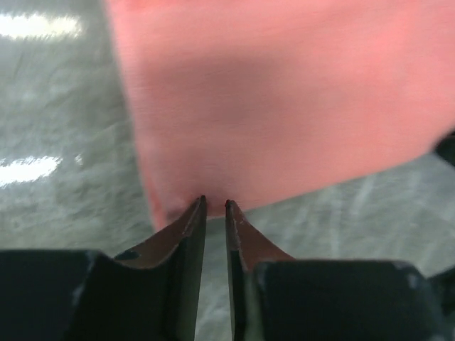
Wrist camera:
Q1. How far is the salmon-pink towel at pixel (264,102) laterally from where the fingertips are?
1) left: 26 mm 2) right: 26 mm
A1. 2

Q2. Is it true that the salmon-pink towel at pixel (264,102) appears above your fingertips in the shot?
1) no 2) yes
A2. 2

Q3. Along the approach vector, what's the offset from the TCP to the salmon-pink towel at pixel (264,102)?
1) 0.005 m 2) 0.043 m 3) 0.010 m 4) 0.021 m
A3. 2

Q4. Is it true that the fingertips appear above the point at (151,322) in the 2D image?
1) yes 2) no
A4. 1

